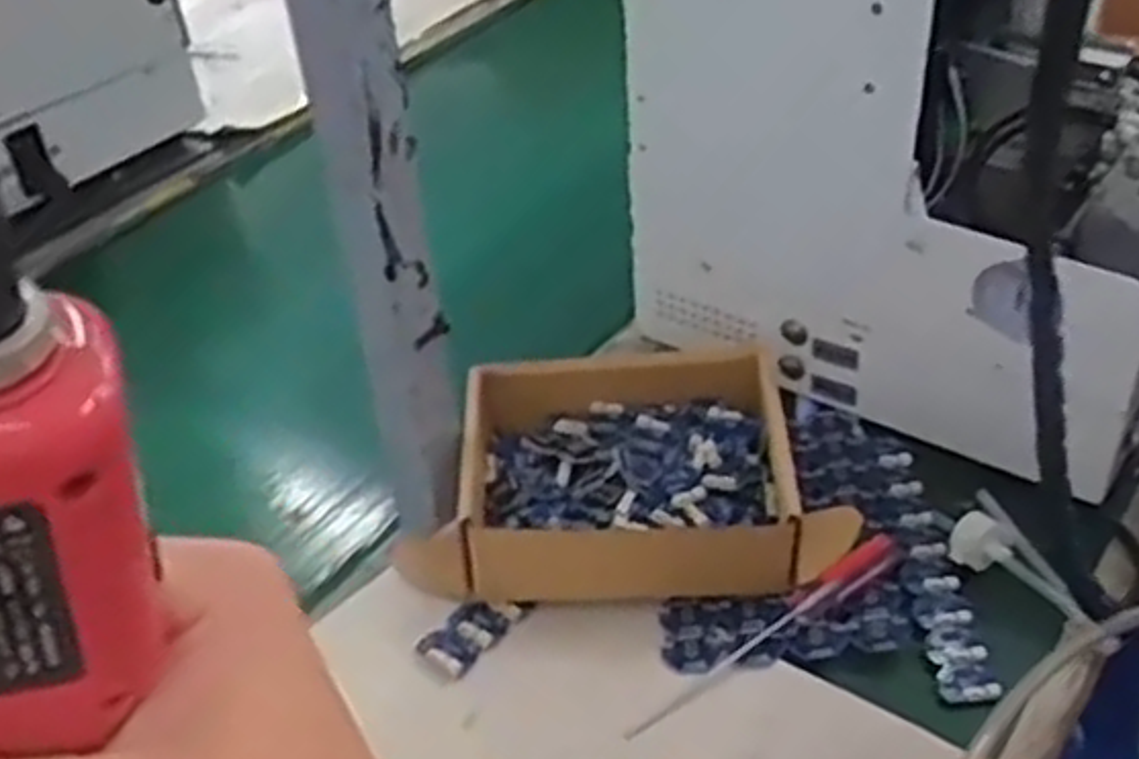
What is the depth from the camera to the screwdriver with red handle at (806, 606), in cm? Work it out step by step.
Opposite edges: (627, 734), (895, 542)
Actual size across the view ≈ 16.0 cm
Size in pixels = sqrt((895 - 627)^2 + (734 - 542)^2) = 330 px
Focal length ≈ 1270 px
Depth = focal length * actual size / size in pixels = 1270 * 16.0 / 330 = 61.6 cm
